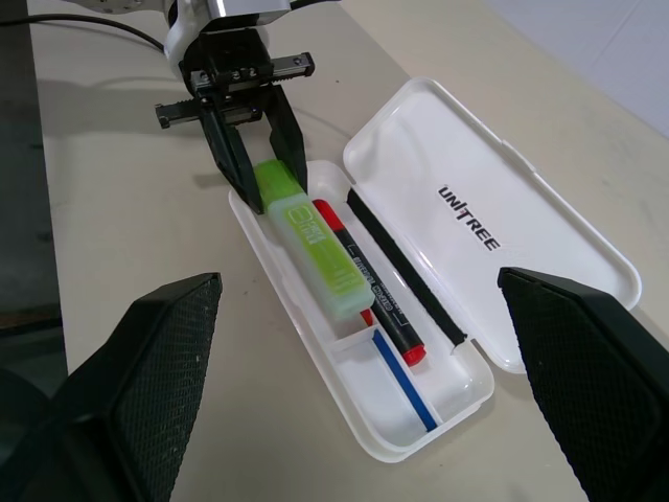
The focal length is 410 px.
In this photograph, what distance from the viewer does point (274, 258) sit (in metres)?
0.253

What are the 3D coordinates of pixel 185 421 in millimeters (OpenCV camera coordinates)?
(-27, 32, 77)

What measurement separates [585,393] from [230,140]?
22.4cm

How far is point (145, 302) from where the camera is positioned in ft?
0.243

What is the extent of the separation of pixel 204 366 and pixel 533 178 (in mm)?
225

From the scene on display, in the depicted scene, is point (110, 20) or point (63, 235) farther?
point (110, 20)

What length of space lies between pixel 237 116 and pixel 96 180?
102 millimetres

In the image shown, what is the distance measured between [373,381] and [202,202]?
16.1 cm

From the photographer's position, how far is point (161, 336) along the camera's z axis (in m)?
0.068

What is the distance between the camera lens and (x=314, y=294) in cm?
24.2

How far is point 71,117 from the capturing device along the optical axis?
29.5 cm

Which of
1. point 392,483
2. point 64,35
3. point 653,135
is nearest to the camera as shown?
point 392,483

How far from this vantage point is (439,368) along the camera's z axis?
0.250m

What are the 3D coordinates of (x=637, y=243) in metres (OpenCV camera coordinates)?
(0.285, -0.007, 0.378)

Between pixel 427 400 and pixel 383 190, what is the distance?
151 millimetres

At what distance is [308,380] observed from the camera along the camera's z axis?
0.726 ft

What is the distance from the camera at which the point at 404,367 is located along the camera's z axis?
0.231 metres

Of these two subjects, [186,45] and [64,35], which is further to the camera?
[64,35]

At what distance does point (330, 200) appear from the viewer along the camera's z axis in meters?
0.316

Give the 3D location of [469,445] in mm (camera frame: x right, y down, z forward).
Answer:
(76, 105, 220)

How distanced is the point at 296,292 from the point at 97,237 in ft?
0.407

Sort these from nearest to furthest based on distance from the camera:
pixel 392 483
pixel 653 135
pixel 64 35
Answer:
pixel 392 483, pixel 64 35, pixel 653 135

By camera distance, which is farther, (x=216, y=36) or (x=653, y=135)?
(x=653, y=135)
